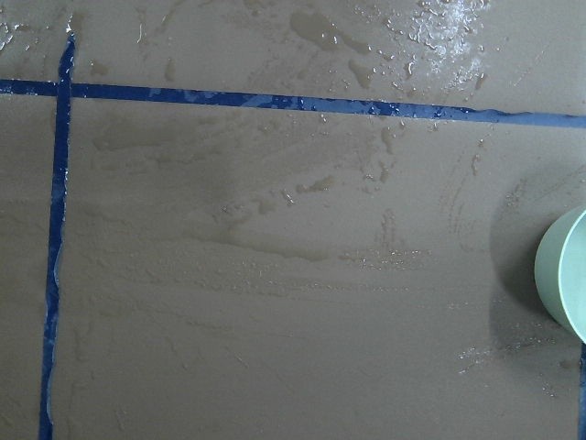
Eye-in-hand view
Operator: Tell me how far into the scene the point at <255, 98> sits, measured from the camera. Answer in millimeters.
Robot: Approx. 310 mm.
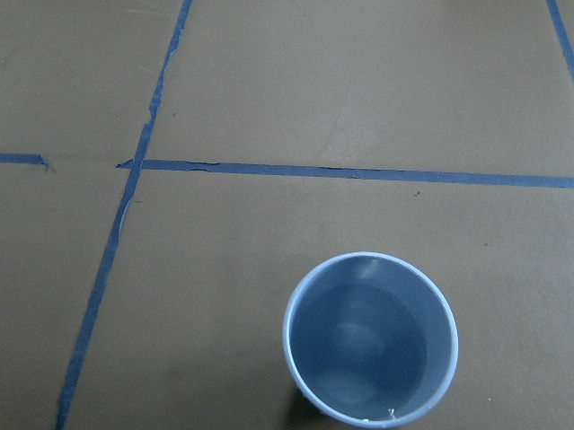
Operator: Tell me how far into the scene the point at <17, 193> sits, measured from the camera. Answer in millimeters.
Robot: Approx. 356 mm.
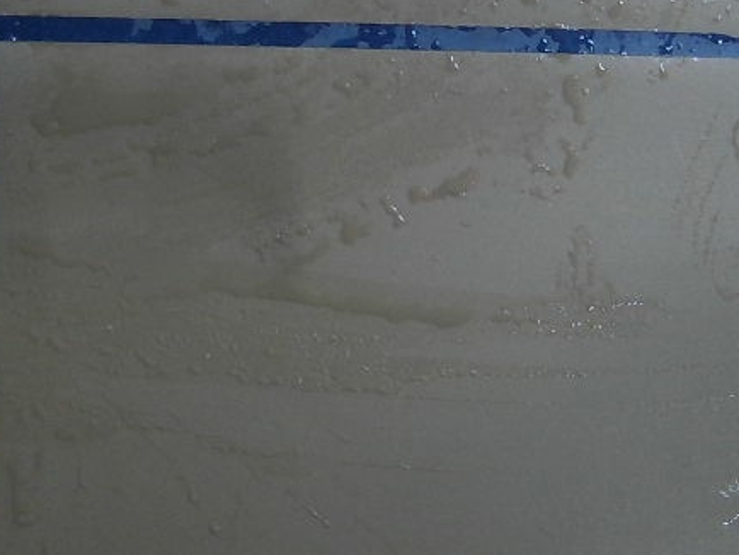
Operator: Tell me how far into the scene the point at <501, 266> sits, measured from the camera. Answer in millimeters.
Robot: Approx. 313 mm.
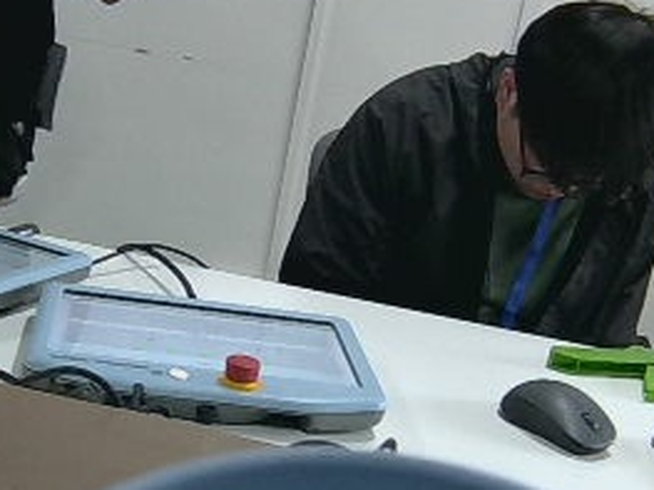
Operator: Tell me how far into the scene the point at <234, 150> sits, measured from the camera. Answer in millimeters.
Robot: Approx. 2549 mm.
